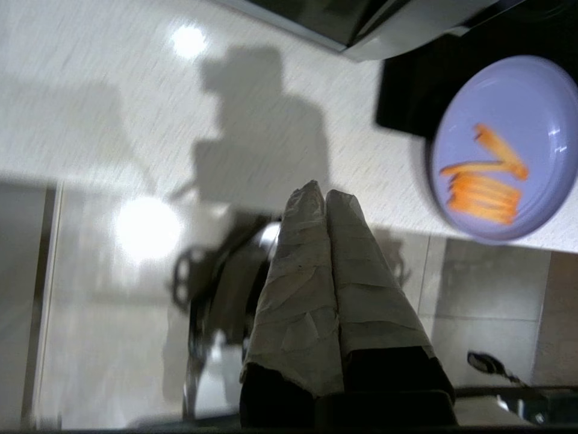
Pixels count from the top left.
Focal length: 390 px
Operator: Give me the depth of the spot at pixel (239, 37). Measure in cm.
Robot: ~37.5cm
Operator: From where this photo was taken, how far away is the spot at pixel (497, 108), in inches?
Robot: ~17.2in
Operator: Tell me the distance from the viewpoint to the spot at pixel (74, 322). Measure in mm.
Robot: ~1105mm
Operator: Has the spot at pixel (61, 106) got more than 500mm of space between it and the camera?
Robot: no
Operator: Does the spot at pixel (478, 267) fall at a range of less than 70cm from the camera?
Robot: no
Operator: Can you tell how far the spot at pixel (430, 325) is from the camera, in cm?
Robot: ~144.1cm
